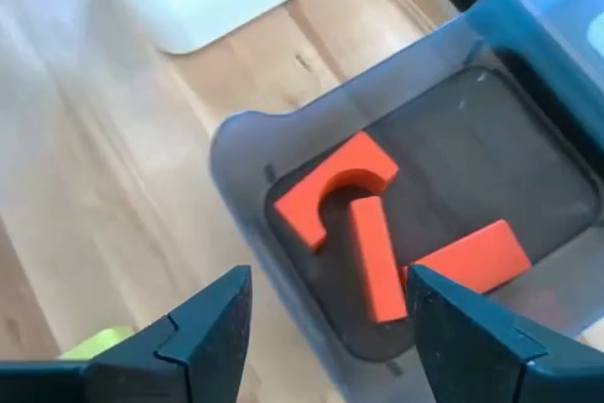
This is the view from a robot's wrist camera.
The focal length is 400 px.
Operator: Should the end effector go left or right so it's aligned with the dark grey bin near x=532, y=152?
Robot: right
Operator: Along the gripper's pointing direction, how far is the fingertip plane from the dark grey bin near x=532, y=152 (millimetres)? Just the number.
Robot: 138
